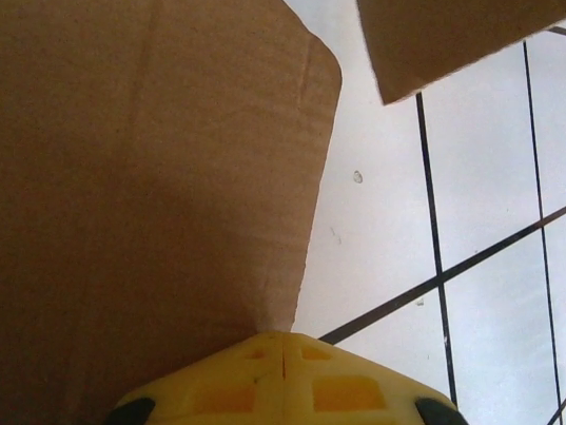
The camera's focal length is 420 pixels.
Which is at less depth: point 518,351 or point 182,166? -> Going with point 182,166.
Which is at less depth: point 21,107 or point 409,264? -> Going with point 21,107.
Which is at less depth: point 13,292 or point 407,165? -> Going with point 13,292.
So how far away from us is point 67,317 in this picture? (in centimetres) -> Close to 7.1 cm.
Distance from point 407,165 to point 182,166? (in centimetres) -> It's about 8.1 cm.
